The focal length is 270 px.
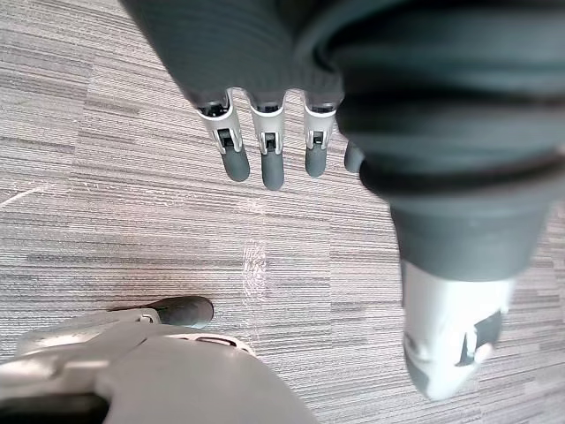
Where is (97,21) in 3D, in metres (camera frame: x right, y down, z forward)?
(-0.407, -0.417, 0.559)

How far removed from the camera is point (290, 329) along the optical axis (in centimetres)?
59.8

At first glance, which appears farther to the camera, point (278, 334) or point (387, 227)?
point (387, 227)

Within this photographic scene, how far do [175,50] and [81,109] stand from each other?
0.61 meters

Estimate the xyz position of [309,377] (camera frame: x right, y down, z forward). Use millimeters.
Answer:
(39, 346, 596)

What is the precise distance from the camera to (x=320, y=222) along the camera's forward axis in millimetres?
675

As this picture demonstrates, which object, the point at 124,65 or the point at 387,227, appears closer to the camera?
the point at 124,65

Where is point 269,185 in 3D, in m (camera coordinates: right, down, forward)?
(-0.014, -0.023, 0.177)

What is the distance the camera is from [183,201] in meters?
0.56

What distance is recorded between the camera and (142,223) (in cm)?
52.5

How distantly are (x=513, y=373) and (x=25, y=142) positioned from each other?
137.6 cm

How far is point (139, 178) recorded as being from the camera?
0.54 meters

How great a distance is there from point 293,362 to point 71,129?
64.5 centimetres

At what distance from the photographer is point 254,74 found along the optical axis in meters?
0.07

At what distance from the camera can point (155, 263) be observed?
0.52 m

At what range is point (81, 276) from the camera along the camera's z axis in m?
0.48

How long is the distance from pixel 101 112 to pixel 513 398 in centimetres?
133.2

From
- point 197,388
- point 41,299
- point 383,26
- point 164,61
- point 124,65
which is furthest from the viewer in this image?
point 124,65

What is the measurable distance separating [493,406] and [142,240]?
41.03 inches

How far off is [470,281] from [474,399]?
97.2 centimetres

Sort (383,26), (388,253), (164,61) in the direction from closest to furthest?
1. (383,26)
2. (164,61)
3. (388,253)

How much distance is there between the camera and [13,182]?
0.46 meters

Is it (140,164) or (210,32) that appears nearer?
(210,32)
